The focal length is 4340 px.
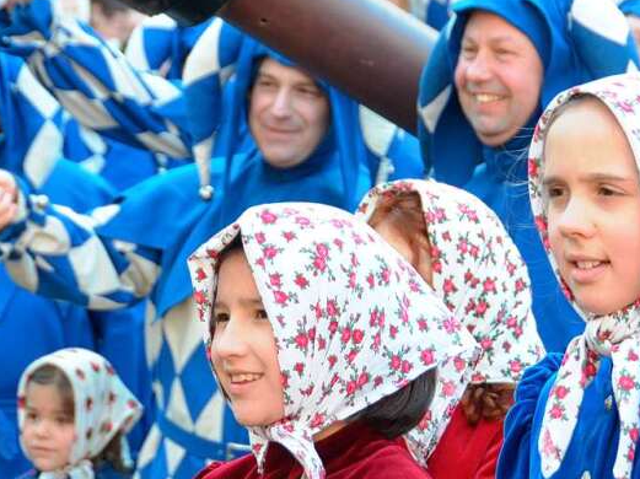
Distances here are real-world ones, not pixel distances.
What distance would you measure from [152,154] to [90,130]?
0.67 ft

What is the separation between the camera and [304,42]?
28.7 ft

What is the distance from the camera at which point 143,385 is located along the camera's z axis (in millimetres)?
11001

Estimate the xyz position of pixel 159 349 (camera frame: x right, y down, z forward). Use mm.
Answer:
(-352, 241, 9513)

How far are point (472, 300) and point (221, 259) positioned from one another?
977mm

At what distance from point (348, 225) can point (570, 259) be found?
824mm

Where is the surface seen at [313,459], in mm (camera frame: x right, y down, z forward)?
(-8, 284, 5599)

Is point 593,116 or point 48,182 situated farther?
point 48,182

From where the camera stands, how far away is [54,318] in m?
11.0

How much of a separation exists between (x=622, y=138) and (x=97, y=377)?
17.0ft

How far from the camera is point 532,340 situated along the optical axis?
6864 mm

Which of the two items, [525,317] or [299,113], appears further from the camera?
[299,113]

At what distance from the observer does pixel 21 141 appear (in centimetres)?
1121

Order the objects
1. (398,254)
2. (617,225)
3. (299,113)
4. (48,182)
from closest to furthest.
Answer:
1. (617,225)
2. (398,254)
3. (299,113)
4. (48,182)

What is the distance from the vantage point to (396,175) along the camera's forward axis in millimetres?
9652

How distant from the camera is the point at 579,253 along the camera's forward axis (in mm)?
5001

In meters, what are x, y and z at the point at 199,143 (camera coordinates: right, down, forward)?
(-0.27, -0.22, 9.79)

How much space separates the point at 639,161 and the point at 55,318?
6170 mm

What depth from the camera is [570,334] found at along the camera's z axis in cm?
800

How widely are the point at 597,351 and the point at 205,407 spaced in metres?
4.09

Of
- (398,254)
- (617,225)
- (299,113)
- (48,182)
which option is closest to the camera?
(617,225)

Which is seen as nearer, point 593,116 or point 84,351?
point 593,116

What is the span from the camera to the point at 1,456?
1078cm
